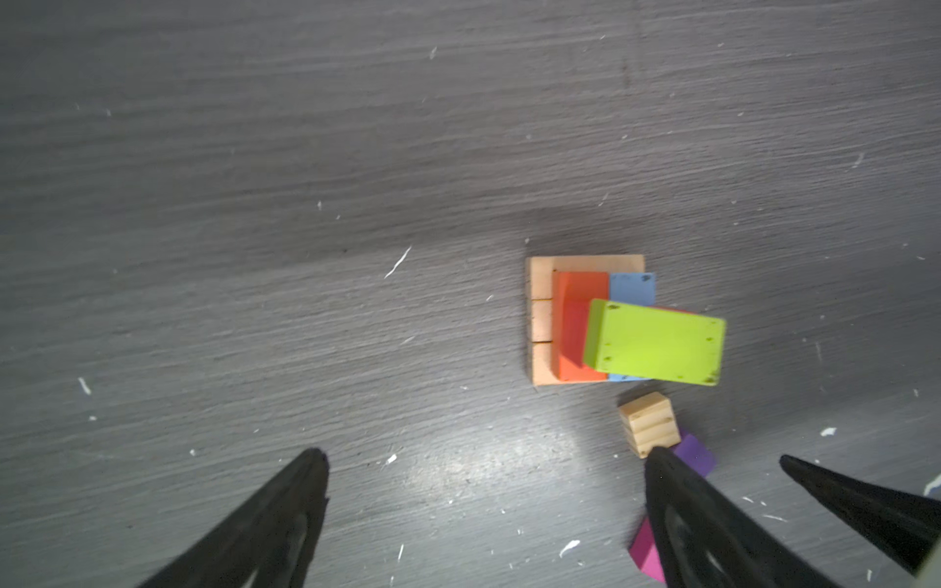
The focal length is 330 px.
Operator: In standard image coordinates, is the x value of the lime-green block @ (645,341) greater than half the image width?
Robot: yes
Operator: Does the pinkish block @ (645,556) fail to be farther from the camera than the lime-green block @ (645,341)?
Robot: no
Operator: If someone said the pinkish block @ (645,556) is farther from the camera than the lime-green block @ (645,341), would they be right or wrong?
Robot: right
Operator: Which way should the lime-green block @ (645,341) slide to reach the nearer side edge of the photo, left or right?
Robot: right
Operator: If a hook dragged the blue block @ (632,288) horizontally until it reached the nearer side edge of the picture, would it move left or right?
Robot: right
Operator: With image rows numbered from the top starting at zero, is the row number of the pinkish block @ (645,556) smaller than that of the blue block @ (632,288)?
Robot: no
